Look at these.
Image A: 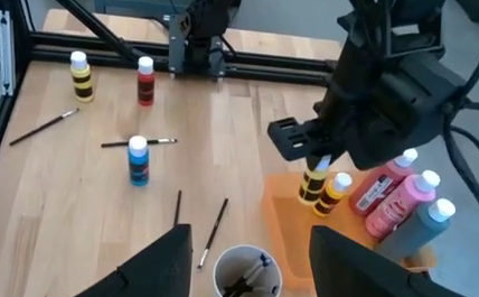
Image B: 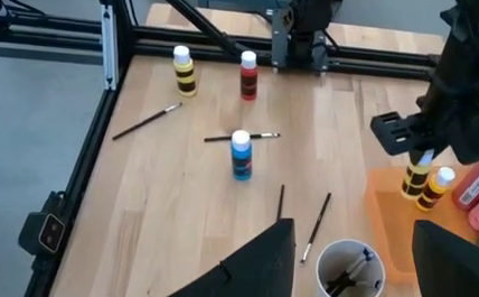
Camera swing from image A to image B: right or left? Left.
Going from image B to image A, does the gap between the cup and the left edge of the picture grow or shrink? Shrink.
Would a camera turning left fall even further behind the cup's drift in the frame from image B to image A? No.
